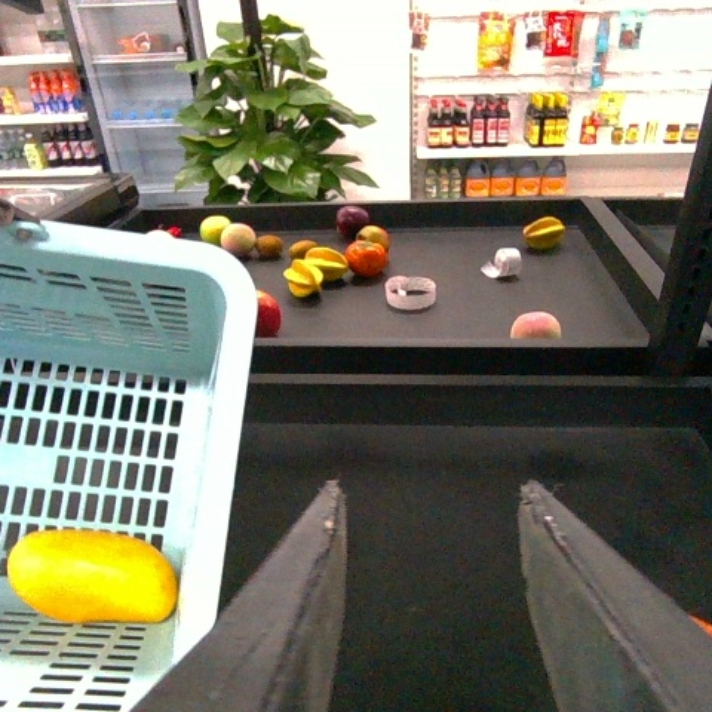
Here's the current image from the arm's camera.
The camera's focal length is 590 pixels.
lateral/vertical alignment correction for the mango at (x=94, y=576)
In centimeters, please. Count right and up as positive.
[-21.1, -27.9]
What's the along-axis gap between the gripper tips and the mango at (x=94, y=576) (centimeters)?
21.6
